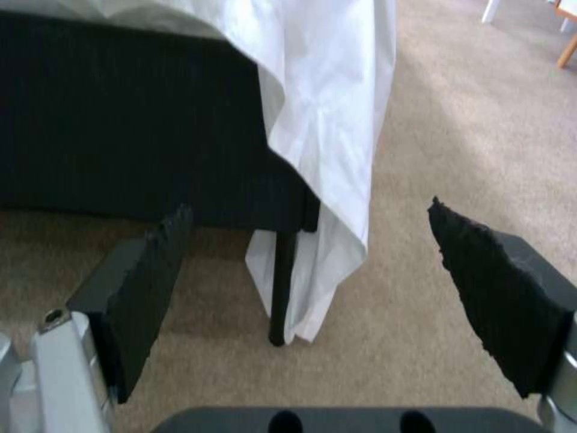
Does the photo show a leg? Write 1 for yes and 0 for no.
1

